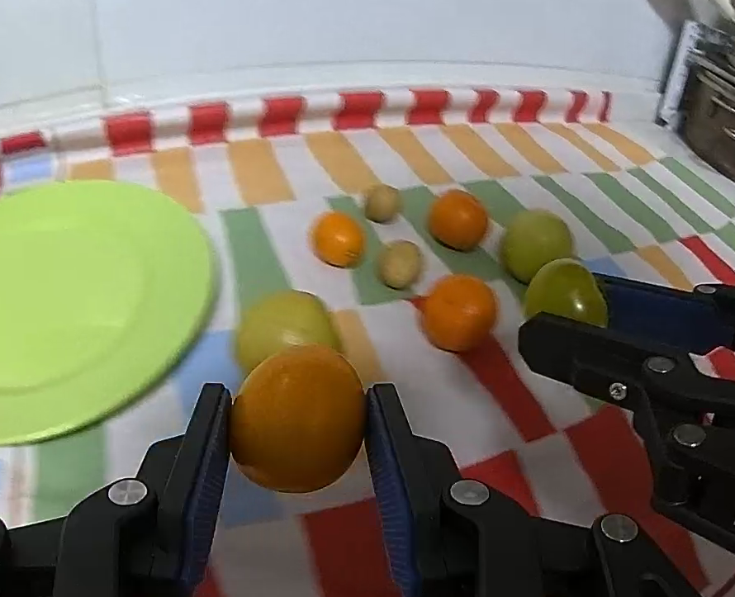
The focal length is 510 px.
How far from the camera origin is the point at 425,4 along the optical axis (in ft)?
1.405

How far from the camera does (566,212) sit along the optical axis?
40.2 centimetres

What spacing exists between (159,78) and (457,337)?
12.98 inches

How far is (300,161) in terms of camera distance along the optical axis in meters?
0.409

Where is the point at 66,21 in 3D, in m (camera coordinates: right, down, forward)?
(-0.237, -0.224, 0.311)

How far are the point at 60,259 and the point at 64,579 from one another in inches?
11.13

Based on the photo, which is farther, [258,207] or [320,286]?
[258,207]

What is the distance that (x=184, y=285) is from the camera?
0.870 feet

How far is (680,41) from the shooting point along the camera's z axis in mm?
579

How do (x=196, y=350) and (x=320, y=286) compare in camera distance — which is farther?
(x=320, y=286)

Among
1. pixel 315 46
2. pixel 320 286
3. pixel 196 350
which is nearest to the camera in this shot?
pixel 196 350

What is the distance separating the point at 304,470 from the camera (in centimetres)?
10.7

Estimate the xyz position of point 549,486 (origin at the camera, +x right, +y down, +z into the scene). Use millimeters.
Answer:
(88, 88, 218)

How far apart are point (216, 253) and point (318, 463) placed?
22.9cm

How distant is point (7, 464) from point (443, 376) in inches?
8.69

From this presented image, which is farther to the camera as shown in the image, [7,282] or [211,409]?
[7,282]

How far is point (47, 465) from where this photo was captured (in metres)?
0.187

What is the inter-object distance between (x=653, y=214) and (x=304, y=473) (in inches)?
17.37

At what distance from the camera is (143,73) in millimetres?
373

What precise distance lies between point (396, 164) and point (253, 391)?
0.344 meters

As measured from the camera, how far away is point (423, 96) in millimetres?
466

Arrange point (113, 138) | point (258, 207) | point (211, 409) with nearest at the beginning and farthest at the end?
1. point (211, 409)
2. point (258, 207)
3. point (113, 138)

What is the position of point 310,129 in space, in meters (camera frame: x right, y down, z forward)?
(-0.051, -0.156, 0.448)
